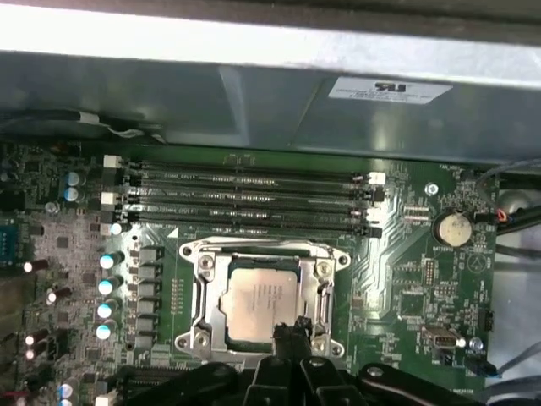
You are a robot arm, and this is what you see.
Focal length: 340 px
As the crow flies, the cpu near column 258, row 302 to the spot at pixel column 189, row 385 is 10.0 cm.
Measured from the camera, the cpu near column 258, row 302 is 19.7 cm away.
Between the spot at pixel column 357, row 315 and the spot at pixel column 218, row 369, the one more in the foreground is the spot at pixel column 218, row 369.
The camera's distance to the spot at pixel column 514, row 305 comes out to 22.5 cm.
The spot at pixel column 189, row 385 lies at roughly 9.8 cm from the camera.
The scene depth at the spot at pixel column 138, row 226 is 20.2 cm.
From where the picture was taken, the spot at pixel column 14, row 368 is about 20.0 cm away.
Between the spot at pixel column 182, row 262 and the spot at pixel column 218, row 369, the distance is 10.5 cm.
